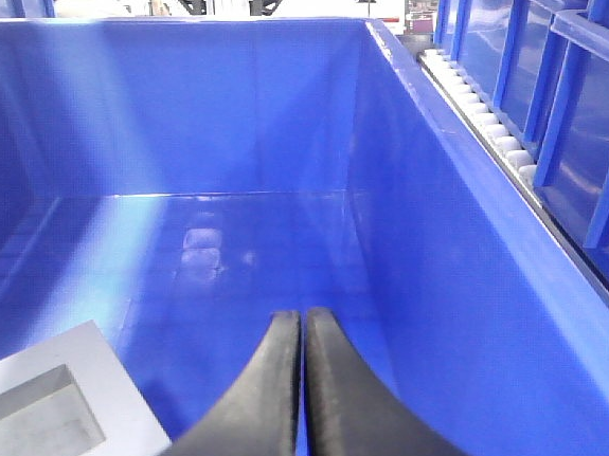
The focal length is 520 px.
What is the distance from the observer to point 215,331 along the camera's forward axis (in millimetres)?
375

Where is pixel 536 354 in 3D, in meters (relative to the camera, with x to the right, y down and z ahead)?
(0.074, 0.041, 0.171)

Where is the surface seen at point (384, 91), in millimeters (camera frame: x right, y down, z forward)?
(58, -98, 378)

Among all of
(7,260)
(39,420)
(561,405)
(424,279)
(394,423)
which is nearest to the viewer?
(394,423)

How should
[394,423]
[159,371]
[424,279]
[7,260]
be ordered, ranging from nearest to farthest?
[394,423], [424,279], [159,371], [7,260]

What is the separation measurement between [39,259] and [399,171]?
1.015 ft

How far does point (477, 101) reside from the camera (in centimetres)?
71.6

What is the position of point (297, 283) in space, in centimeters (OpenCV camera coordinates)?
(-0.6, 4.4, 42.2)

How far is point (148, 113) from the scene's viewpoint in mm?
483

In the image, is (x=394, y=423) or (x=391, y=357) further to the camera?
(x=391, y=357)

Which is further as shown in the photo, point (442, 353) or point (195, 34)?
point (195, 34)

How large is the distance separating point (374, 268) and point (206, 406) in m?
0.162

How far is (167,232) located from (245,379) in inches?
16.05

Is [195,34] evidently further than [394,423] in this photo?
Yes

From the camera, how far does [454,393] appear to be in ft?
0.791

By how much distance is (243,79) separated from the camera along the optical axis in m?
0.471

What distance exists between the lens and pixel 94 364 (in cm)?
24.7

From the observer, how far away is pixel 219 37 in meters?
0.449

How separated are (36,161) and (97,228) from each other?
0.305ft

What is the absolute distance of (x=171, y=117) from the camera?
48.7 cm

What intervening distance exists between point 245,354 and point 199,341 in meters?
0.035

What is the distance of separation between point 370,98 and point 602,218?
210mm

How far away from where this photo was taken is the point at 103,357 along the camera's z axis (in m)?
0.250
